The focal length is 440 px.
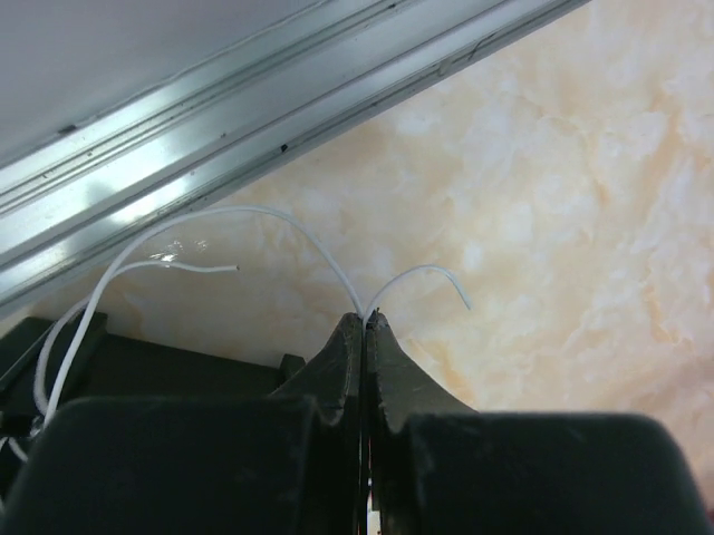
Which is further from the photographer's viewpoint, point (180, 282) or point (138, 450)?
point (180, 282)

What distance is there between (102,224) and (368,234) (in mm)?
122

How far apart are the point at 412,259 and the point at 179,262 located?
0.111 meters

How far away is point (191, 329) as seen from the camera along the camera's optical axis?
0.201m

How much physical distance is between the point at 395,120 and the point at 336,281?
0.081 metres

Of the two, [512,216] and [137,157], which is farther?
[512,216]

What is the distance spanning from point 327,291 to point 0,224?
0.485 ft

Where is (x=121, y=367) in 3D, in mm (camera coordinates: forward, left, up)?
(175, 98, -40)

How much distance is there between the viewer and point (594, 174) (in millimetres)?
240

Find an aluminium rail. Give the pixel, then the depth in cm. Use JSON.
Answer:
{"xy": [223, 123], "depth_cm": 20.1}

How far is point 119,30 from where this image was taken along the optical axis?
0.186 m

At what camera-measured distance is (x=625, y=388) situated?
0.295 metres

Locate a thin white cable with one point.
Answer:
(264, 210)

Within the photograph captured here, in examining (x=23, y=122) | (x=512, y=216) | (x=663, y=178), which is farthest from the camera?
(x=663, y=178)

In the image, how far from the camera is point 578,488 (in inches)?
1.17

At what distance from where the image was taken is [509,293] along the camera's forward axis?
0.246 metres

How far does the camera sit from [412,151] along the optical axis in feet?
0.681

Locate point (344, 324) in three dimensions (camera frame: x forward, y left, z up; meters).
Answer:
(0.130, 0.006, -0.017)

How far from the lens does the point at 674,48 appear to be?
23.3 cm
